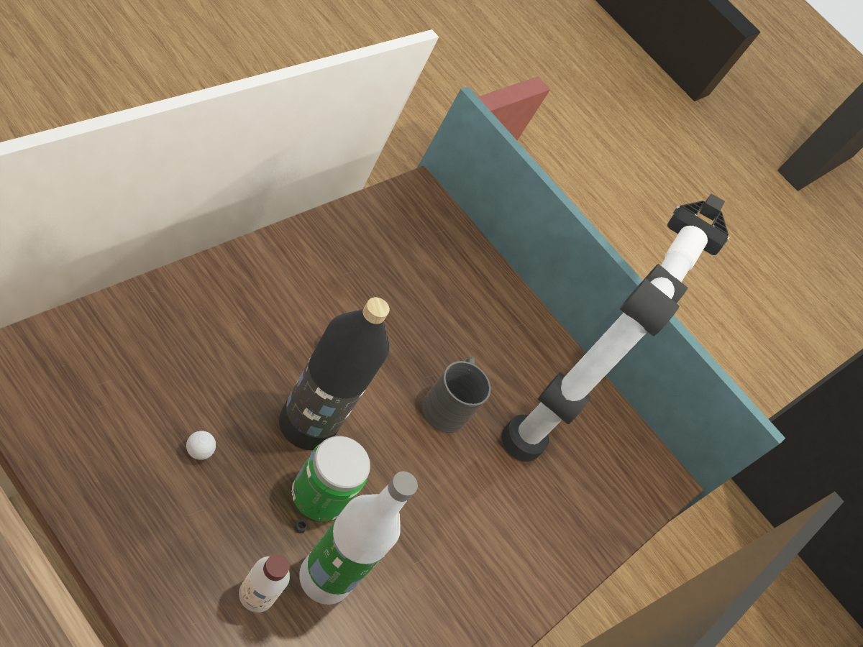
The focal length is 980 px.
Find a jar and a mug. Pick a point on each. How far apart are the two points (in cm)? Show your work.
Jar: at (331, 478), depth ≈ 129.3 cm
Mug: at (463, 387), depth ≈ 156.9 cm
Gap in the image plane ≈ 21.1 cm
Depth gap = 156.9 - 129.3 = 27.6 cm
Straight-line distance = √(gap in the image plane² + depth gap²) = √(21.1² + 27.6²) = 34.7 cm
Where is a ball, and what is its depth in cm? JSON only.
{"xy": [201, 445], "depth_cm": 132.9}
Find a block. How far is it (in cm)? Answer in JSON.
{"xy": [712, 207], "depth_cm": 164.6}
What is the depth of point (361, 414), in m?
1.50
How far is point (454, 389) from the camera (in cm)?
158.1
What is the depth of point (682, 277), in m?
1.55
